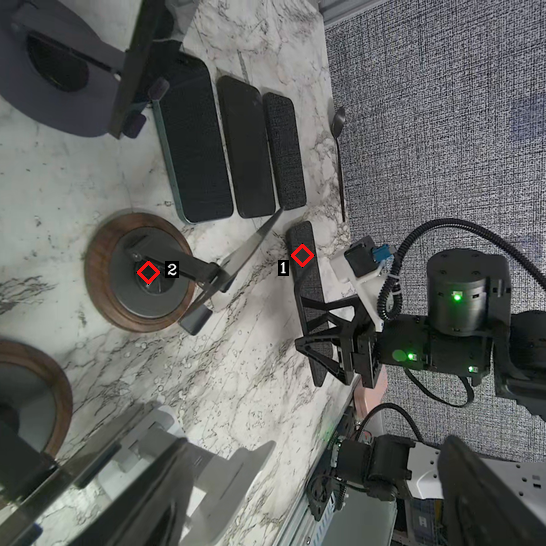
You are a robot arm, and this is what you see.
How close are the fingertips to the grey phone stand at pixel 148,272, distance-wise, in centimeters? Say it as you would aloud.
Twenty-one centimetres.
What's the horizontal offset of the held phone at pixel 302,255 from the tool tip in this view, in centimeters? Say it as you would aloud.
One centimetre left.
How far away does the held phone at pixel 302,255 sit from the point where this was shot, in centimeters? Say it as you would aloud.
Forty-eight centimetres.
